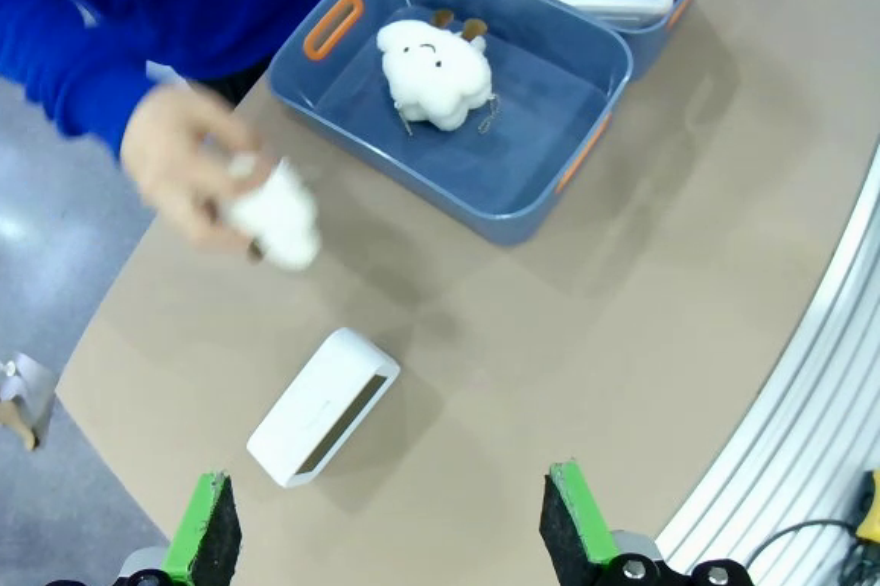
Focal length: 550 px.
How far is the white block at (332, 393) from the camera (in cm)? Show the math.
Actual span ≈ 13.6 cm
Opposite edges: (268, 474), (372, 344)
Apparent span = √((372 − 268)² + (474 − 344)²) = 166 px
Distance from the camera = focal length × actual span / apparent span = 550 × 13.6 / 166 = 45.1 cm
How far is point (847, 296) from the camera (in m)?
0.50
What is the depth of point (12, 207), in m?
1.98
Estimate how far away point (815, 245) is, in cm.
39.5
